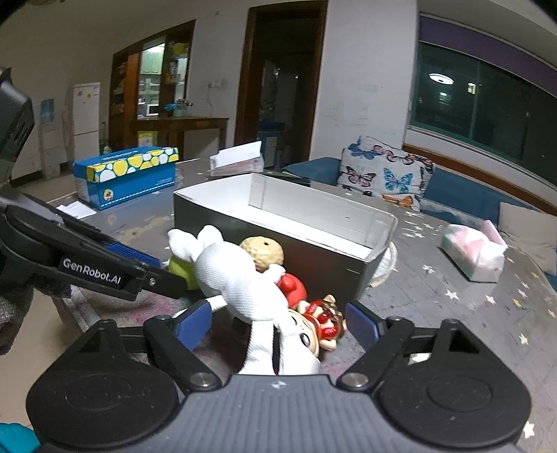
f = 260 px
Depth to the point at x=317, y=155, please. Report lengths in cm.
222.1
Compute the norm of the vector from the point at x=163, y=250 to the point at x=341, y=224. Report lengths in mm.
286
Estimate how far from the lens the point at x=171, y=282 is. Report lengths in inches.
7.2
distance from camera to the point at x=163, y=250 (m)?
0.346
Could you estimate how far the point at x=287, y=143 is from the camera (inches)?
151.1
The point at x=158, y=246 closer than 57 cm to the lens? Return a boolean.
true
